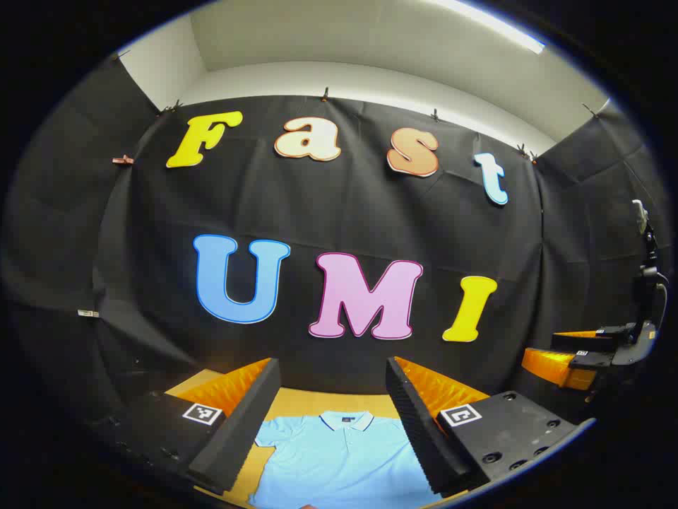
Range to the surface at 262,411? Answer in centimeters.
9.2 cm.
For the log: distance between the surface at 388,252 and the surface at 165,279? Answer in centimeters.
81.2 cm.
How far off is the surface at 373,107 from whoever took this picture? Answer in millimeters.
787 mm.
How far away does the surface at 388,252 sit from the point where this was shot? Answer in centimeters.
74.0 cm.
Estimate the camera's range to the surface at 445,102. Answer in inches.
33.7 in.
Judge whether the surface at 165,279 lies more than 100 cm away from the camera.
No.
